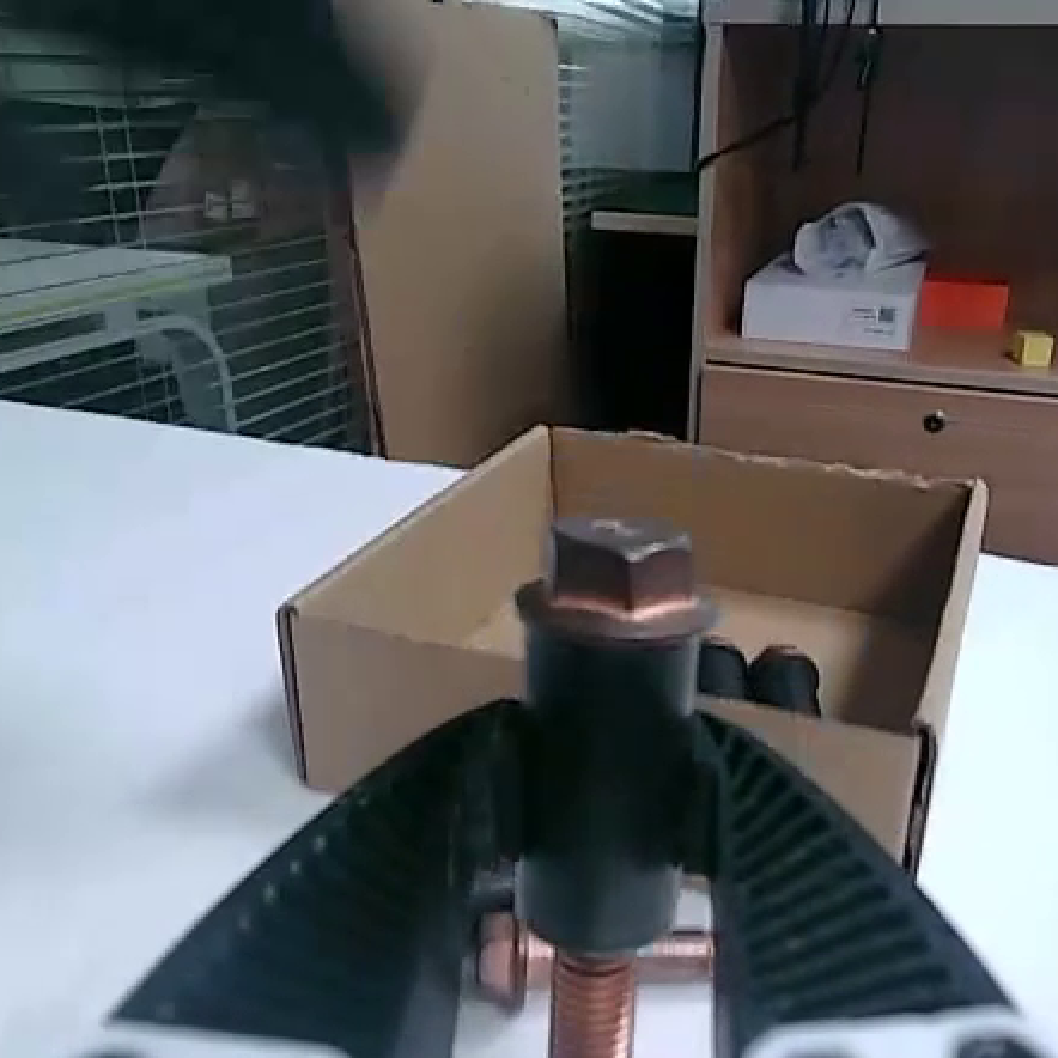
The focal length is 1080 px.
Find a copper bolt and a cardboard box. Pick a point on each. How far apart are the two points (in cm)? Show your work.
Copper bolt: pixel (515, 963), depth ≈ 21.5 cm
Cardboard box: pixel (867, 312), depth ≈ 116.9 cm
Difference in the image plane ≈ 45.5 cm
Depth difference = 116.9 - 21.5 = 95.4 cm
Total distance = √(difference in the image plane² + depth difference²) = √(45.5² + 95.4²) = 105.7 cm
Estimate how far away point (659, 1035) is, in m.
0.21
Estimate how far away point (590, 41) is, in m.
1.54
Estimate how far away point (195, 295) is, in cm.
109.6
